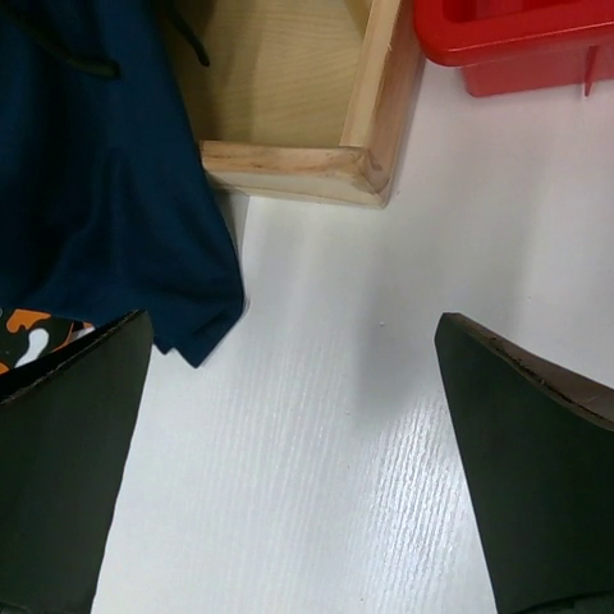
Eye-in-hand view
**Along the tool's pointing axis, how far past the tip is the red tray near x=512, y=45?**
The red tray: 13.0 centimetres.

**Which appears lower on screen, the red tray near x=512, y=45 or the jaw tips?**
The jaw tips are lower in the picture.

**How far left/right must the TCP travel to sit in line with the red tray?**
It's 9.2 centimetres to the right.

